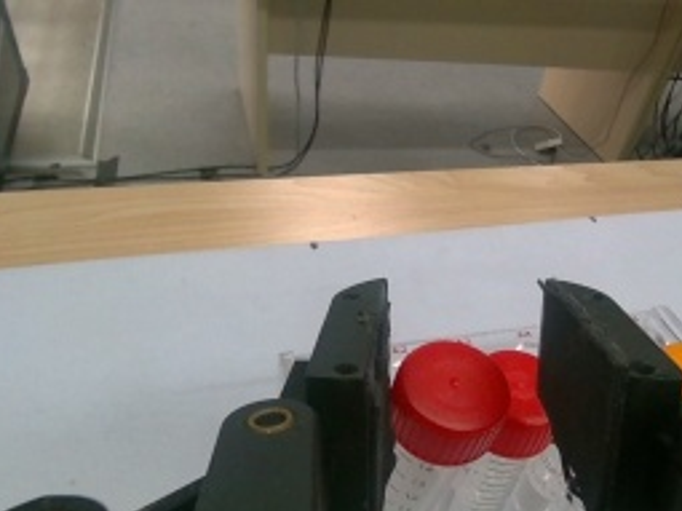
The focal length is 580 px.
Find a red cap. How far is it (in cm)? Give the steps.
Pixel: (450, 389)
Edges: (451, 343), (451, 464)
Span in pixels = 464 - 343 = 121 px
True span ≈ 2.2 cm
Distance from the camera = focal length × true span / span in pixels = 580 × 2.2 / 121 = 10.5 cm
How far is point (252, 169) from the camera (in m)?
1.616
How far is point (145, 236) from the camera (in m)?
0.355
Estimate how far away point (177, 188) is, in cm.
39.5
